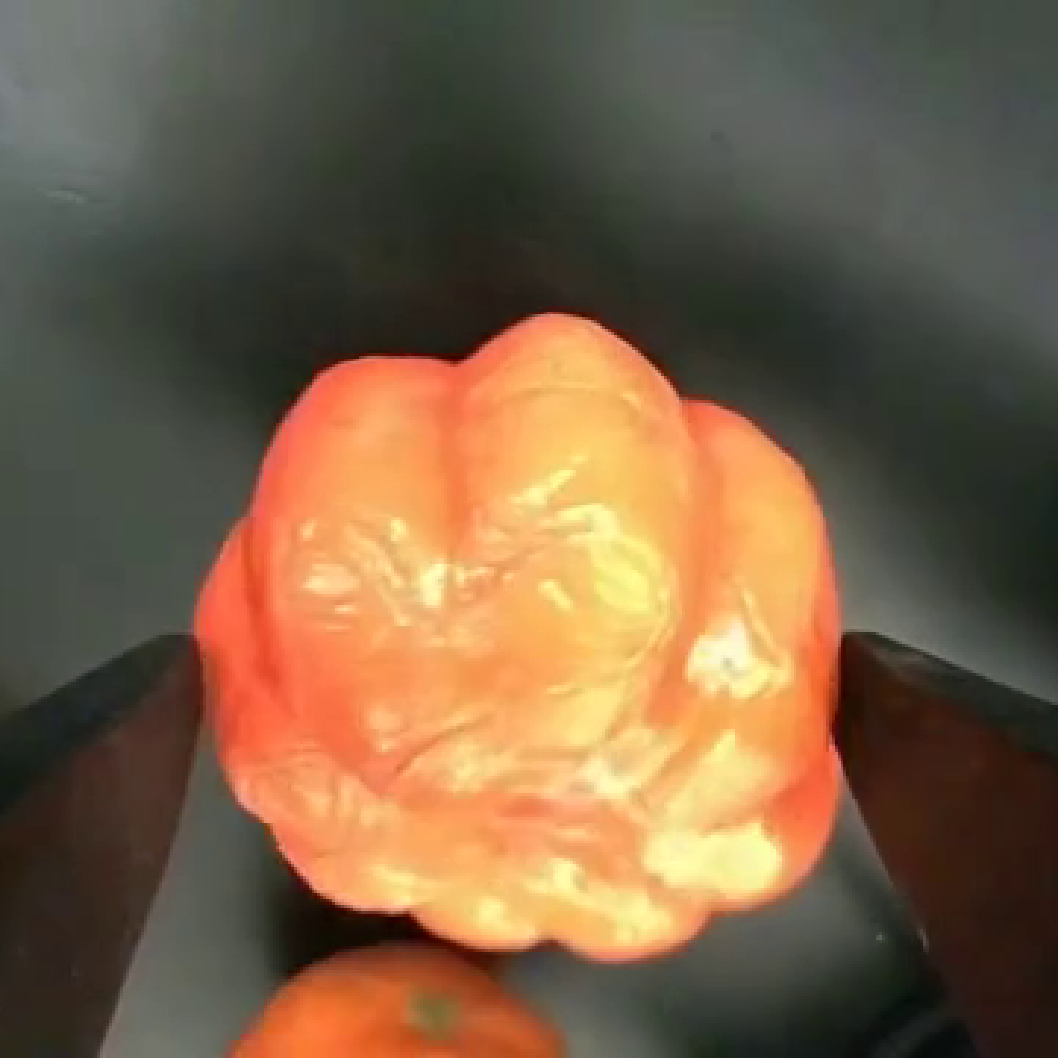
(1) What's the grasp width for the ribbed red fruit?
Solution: ~0.069 m.
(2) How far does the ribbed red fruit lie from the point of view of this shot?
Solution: ~0.088 m.
